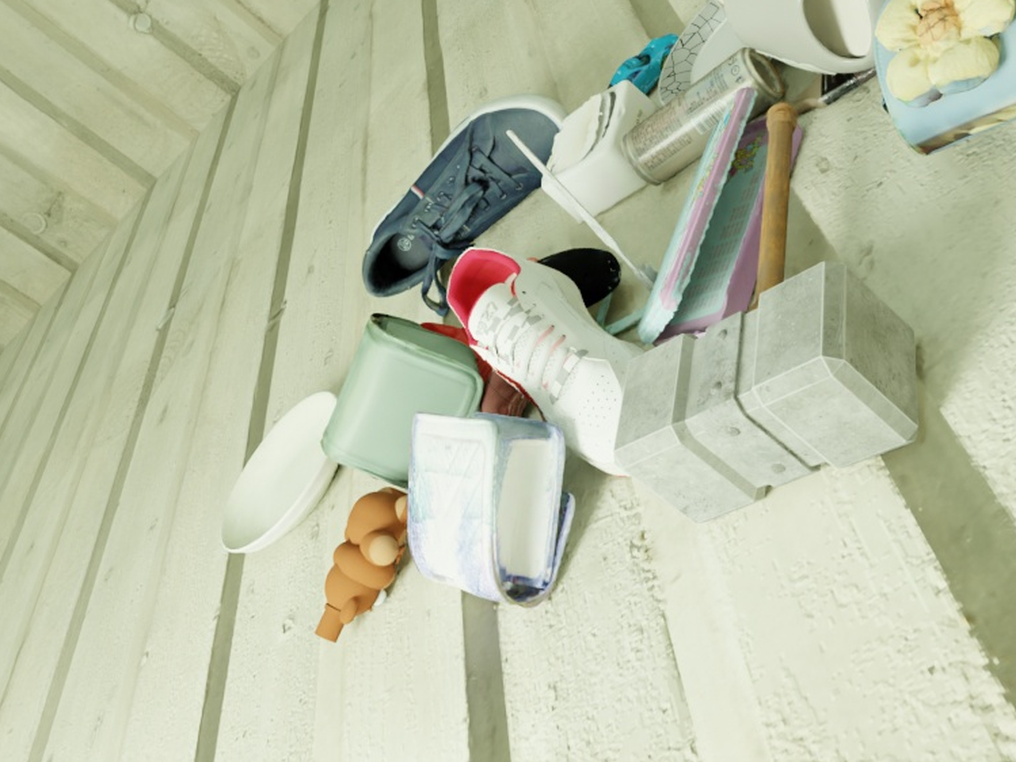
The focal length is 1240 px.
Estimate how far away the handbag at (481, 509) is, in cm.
88.7
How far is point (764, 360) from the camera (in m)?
0.757
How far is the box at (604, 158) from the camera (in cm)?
113.1
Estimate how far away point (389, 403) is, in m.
0.997
